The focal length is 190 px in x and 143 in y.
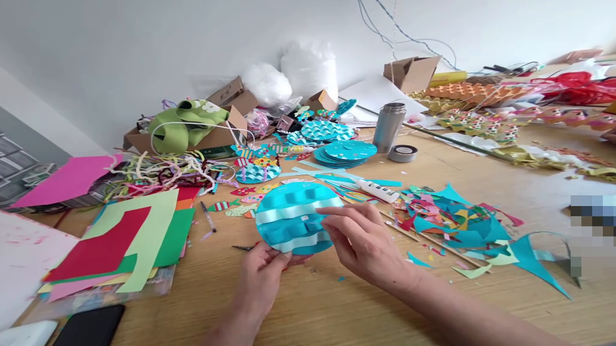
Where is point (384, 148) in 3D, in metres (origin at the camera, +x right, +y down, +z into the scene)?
(0.228, -0.099, 0.607)

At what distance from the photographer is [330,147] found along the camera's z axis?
592 mm

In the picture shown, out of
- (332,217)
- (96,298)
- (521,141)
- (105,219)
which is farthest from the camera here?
(521,141)

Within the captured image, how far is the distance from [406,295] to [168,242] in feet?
1.364

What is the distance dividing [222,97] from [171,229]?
0.825 meters

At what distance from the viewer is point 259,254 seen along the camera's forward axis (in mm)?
252

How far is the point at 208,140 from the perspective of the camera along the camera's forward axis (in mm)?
541

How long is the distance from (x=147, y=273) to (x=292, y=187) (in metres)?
0.333

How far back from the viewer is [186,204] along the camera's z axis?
1.498 feet

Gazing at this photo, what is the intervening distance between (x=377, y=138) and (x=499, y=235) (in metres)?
0.383

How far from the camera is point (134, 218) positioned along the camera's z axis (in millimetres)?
411

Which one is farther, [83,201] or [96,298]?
[83,201]

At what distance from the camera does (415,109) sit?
0.831 metres

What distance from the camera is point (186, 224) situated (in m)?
0.391

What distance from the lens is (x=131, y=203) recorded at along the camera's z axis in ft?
1.497

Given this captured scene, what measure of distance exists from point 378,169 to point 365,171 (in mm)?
39

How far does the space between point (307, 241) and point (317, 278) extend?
0.086 m

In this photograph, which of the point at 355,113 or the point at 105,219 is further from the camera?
the point at 355,113

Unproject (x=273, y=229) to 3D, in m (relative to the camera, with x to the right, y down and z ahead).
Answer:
(-0.053, 0.113, 0.276)

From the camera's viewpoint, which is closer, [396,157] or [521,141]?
[396,157]

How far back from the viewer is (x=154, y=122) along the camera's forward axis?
0.421 m

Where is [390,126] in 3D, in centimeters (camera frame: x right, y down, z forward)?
(22.6, -17.3, 56.0)

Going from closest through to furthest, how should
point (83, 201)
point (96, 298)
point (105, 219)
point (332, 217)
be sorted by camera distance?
point (332, 217), point (96, 298), point (105, 219), point (83, 201)
